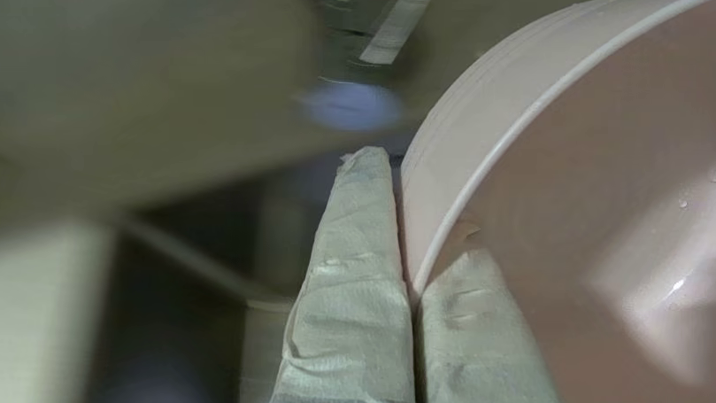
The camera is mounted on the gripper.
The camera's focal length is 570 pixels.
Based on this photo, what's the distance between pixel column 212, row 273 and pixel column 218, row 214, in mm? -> 95 mm.
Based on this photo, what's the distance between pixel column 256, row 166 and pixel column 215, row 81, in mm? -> 103 mm.
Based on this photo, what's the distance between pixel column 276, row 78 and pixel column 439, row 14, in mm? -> 129 mm.
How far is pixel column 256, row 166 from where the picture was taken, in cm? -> 40.4 cm.
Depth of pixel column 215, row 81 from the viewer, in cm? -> 46.3 cm.
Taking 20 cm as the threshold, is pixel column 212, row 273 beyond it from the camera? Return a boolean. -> True
